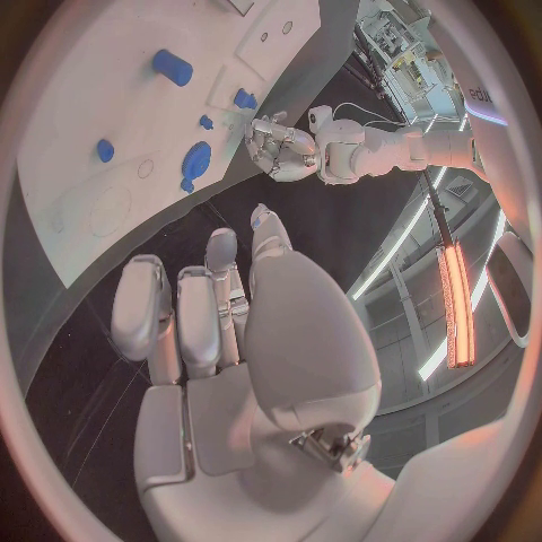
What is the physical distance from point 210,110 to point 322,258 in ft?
3.739

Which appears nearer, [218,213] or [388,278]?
[218,213]

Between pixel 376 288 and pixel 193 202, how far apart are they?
2.911m

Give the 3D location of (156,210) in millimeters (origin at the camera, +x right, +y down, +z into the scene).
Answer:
(-190, -84, 216)

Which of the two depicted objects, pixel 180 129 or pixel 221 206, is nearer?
pixel 180 129

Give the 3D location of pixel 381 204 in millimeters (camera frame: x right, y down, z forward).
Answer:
(961, -441, 1007)

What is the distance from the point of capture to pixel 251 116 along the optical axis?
27.1 centimetres

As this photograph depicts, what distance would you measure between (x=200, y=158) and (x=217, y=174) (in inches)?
5.57

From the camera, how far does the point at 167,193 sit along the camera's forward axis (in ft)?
0.715

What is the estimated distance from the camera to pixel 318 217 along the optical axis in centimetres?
107.0

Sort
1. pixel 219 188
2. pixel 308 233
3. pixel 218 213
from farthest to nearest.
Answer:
1. pixel 308 233
2. pixel 218 213
3. pixel 219 188

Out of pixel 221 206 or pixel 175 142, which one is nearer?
pixel 175 142

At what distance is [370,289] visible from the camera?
2.270 meters

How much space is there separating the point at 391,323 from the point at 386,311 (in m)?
0.195

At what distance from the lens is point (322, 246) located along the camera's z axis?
1.139 metres

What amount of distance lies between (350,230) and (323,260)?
0.294 metres

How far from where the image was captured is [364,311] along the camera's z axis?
2235mm

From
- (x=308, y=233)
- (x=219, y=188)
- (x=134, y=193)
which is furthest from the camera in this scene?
(x=308, y=233)

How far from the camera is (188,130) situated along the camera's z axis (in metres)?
0.161

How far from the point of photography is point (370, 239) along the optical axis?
42.89 inches

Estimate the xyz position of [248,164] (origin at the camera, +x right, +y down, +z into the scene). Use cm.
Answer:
(-6.0, -30.5, 49.0)

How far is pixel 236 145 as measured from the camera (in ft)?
1.038

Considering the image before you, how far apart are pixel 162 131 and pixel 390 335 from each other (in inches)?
124.22
